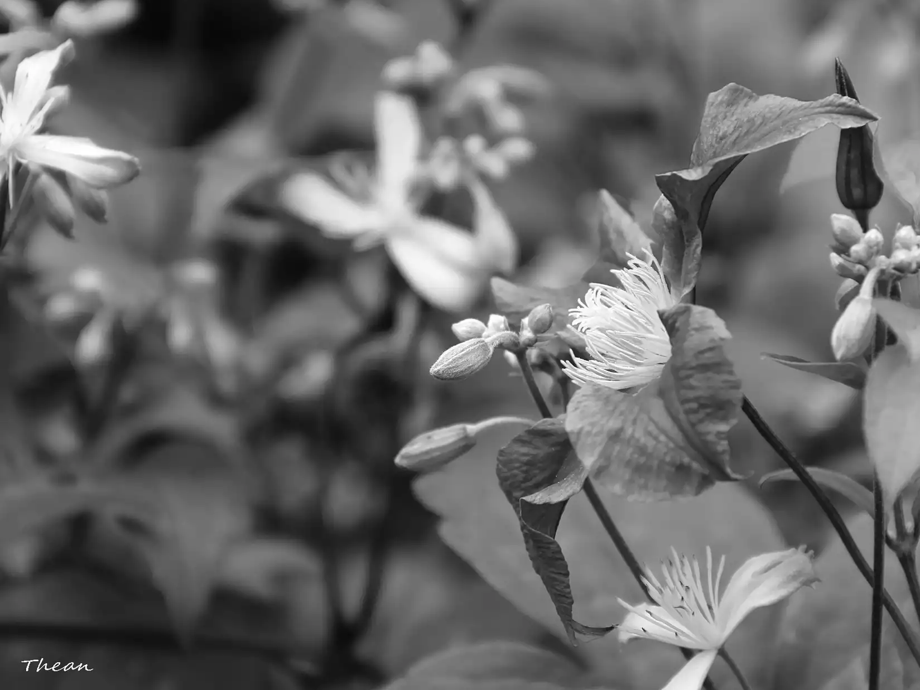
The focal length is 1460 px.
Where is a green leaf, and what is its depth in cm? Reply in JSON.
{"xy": [723, 154], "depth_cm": 17.7}
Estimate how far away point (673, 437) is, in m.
0.170
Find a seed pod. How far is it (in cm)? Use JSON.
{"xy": [856, 157], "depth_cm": 18.4}
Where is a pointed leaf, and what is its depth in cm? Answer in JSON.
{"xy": [543, 519], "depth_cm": 17.9}
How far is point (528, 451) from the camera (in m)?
0.181
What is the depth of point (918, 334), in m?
0.163
